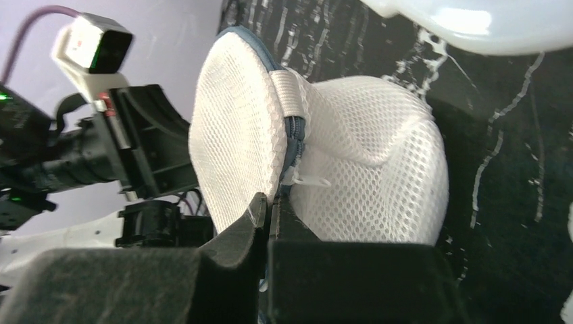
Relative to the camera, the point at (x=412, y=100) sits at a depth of 164 millimeters.
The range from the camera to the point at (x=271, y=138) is 125 millimeters.
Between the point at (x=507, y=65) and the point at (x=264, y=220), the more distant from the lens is the point at (x=507, y=65).
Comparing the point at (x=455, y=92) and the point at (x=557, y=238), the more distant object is the point at (x=455, y=92).
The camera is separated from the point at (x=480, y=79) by 167 millimeters.
